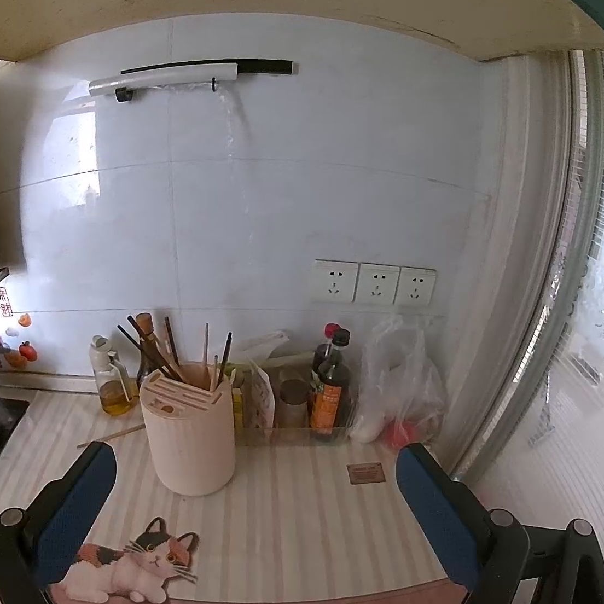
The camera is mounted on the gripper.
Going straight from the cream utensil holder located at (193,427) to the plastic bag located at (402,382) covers 40 cm.
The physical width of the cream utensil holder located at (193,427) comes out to 15 cm.
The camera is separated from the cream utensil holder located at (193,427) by 49 cm.
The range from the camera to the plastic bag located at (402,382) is 62 cm.
